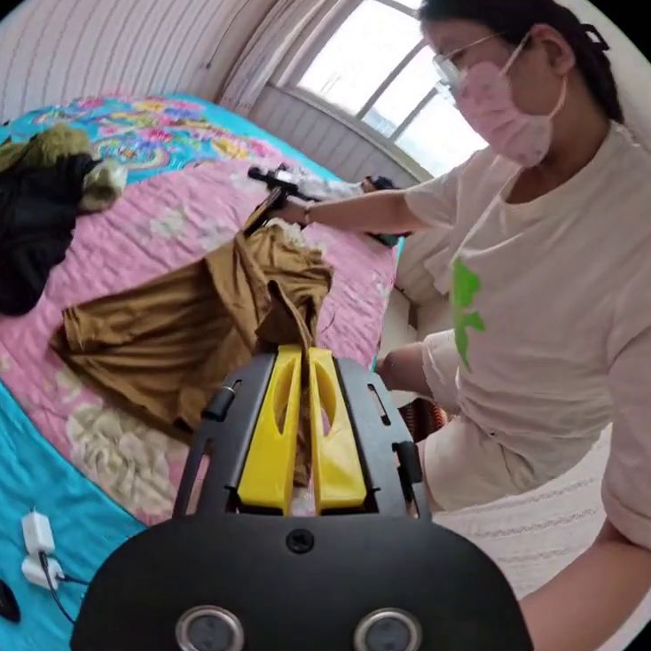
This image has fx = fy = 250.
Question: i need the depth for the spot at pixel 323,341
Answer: 23.2 inches or so.

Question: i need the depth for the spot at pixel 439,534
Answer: 1.7 inches or so.

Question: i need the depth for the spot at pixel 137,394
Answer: 11.4 inches or so.

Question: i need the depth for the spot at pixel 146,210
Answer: 19.5 inches or so.

